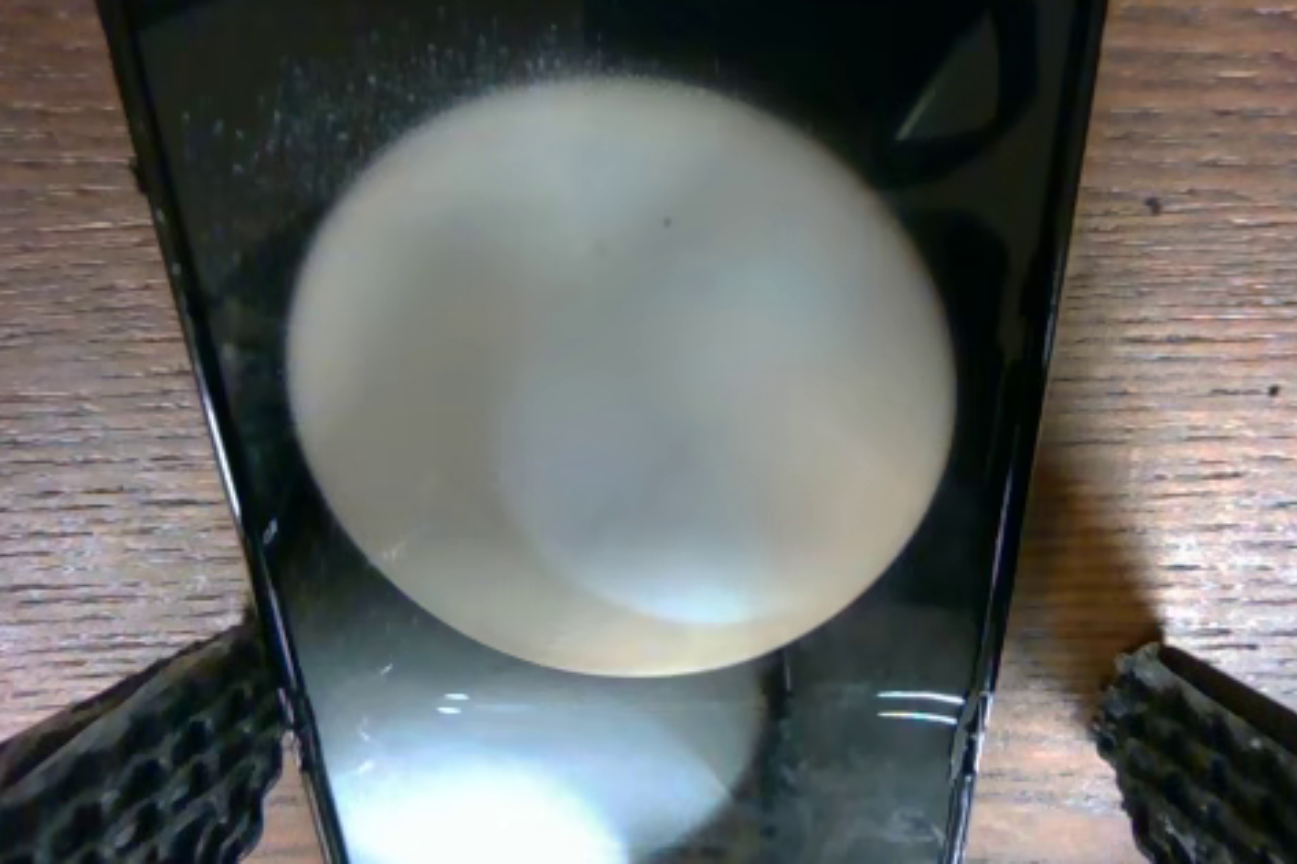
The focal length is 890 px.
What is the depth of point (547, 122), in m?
0.069
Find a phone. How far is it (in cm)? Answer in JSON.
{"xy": [876, 4], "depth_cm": 6.8}
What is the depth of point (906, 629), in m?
0.090
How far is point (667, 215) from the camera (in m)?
0.071
